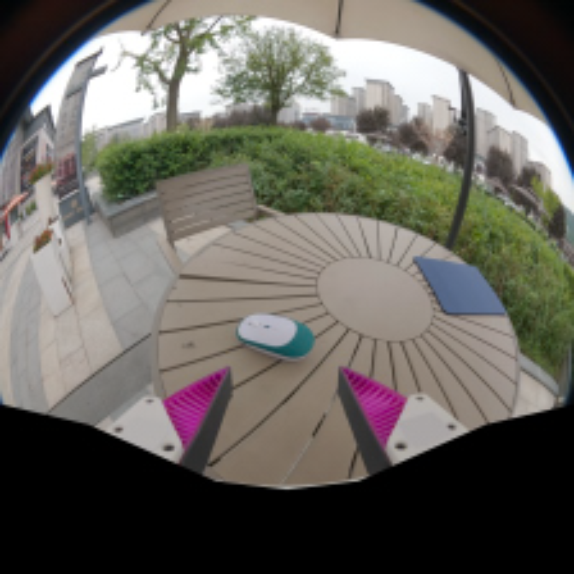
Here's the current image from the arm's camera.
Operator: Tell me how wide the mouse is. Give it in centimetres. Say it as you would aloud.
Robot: Six centimetres
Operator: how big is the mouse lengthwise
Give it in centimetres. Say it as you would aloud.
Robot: Ten centimetres
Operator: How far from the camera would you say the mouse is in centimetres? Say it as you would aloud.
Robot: Twenty-eight centimetres
